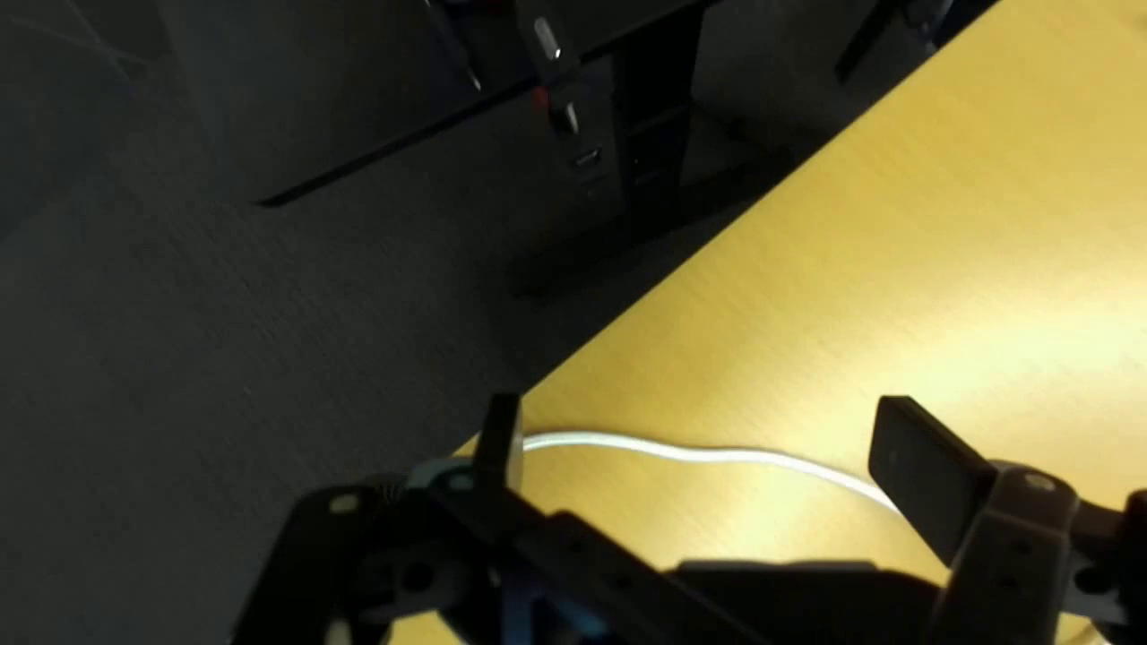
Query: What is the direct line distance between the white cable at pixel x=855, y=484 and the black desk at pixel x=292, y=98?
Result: 346 millimeters
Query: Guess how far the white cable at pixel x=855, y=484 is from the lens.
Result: 312 millimeters
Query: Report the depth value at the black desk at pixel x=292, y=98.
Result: 348 millimeters
